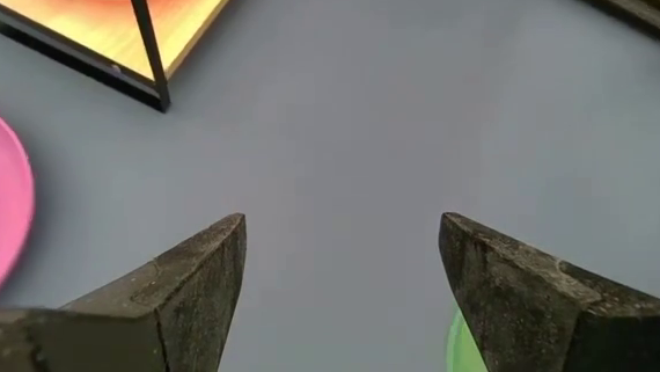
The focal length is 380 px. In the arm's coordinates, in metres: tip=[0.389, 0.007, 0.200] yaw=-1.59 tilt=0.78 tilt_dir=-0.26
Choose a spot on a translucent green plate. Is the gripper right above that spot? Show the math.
Translucent green plate: at (464, 355)
Spot straight below the gripper: (272, 292)
Gap right in the picture ≈ 0.157 m
Gap up in the picture ≈ -0.047 m
Picture right, in the arm's axes = (cos(yaw), sin(yaw)) = (cos(-1.59), sin(-1.59)) = (-0.019, -1.000)
Picture up, in the arm's axes = (-sin(yaw), cos(yaw)) = (1.000, -0.019)
Move = gap right × picture right + gap up × picture up = 0.157 × (-0.019, -1.000) + (-0.047) × (1.000, -0.019) = (-0.050, -0.156) m
Target = tip + move = (0.389, 0.007) + (-0.050, -0.156) = (0.339, -0.149) m
Distance to move = √((-0.050)² + (-0.156)²) = 0.164 m
Lined up (within 0.02 m)? 0.164 ≥ 0.02, so no
